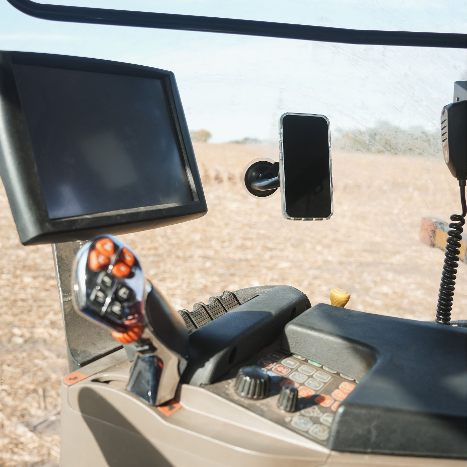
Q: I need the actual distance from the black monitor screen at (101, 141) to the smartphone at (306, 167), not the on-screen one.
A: The smartphone at (306, 167) lies at a distance from the black monitor screen at (101, 141) of about 11.3 inches.
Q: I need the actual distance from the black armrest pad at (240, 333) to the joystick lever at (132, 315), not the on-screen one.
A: The joystick lever at (132, 315) lies at a distance from the black armrest pad at (240, 333) of about 6.8 inches.
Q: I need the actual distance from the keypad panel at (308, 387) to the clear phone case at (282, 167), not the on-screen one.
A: The clear phone case at (282, 167) lies at a distance from the keypad panel at (308, 387) of about 12.1 inches.
